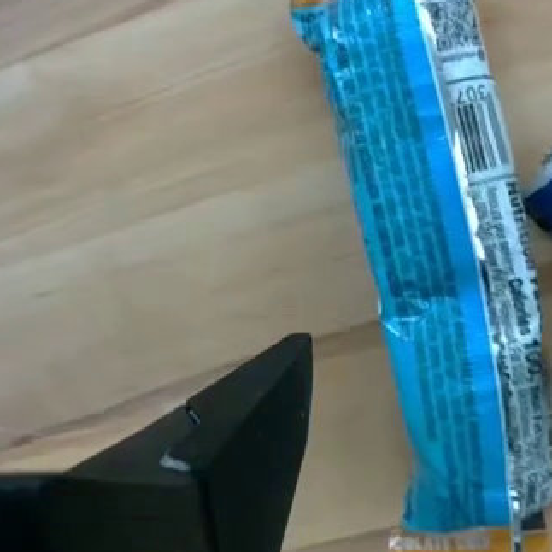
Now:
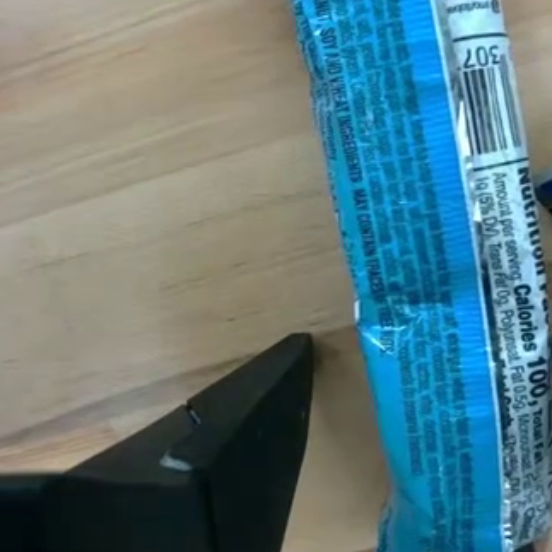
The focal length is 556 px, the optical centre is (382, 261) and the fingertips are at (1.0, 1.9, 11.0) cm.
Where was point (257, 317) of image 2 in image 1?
[290, 314]
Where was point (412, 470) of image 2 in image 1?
[428, 437]
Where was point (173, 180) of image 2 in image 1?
[224, 200]
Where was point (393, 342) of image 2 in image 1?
[409, 330]
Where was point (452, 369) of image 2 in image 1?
[459, 351]
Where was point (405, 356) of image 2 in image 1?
[420, 340]
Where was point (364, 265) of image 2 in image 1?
[383, 266]
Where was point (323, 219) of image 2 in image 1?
[350, 231]
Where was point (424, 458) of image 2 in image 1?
[438, 426]
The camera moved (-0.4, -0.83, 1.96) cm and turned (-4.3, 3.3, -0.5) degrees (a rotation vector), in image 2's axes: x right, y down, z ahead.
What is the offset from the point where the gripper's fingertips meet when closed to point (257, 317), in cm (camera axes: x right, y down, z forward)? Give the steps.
Match in image 1: (290, 314)
Lens distortion: small
Without the rotation = (290, 314) rotated by (4.3, -3.3, 0.5) degrees = (257, 272)
Shift in y = 272 - 317 = -45 px
Pixels from centre = 272 - 261 = 11 px
Depth = (focal length * move down - pixels from centre * move ahead) / shift = (556 * (-0.83) - 11 * 1.96) / (-45) = (-461.48 - 21.56) / (-45) = -483.04 / (-45) = 10.7 cm
Right of the camera = (x - centre x) * depth / focal length = (257 - 382) * 10.7 / 556 = -2.4 cm
Down from the camera = (y - centre y) * depth / focal length = (317 - 261) * 10.7 / 556 = 1.1 cm
From the fingertips = (right, down, depth) - fingertips = (-2.4, 1.1, 10.7) - (1.0, 1.9, 11.0) = (-3.4, -0.8, -0.3) cm
If I closed now, would that point be between the fingertips? maybe
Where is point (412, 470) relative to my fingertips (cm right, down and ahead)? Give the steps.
Match in image 1: (428, 437)
Lens distortion: small
Without the rotation = (428, 437) rotated by (4.3, -3.3, 0.5) degrees = (394, 392)
Shift in y = 392 - 470 = -78 px
Pixels from centre = 392 - 261 = 131 px
Depth = (focal length * move down - pixels from centre * move ahead) / shift = (556 * (-0.83) - 131 * 1.96) / (-78) = (-461.48 - 256.76) / (-78) = -718.24 / (-78) = 9.2 cm
Right of the camera = (x - centre x) * depth / focal length = (412 - 382) * 9.2 / 556 = 0.5 cm
Down from the camera = (y - centre y) * depth / focal length = (470 - 261) * 9.2 / 556 = 3.5 cm
From the fingertips = (right, down, depth) - fingertips = (0.5, 3.5, 9.2) - (1.0, 1.9, 11.0) = (-0.5, 1.6, -1.8) cm
If I closed now, would that point be between the fingertips? yes
